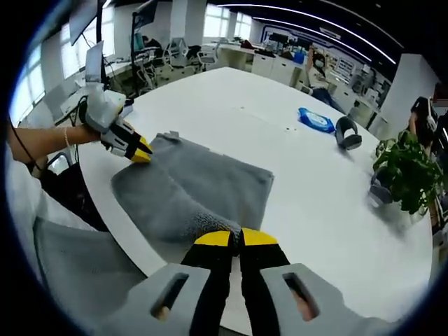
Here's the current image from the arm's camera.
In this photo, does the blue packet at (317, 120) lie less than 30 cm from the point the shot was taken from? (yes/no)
no

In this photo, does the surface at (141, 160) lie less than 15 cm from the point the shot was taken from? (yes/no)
no

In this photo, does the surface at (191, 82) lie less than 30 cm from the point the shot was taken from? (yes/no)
no

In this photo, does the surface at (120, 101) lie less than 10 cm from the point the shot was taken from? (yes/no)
no

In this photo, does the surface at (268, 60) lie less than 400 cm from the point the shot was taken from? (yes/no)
yes

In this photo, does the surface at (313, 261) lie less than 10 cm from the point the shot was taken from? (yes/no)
no

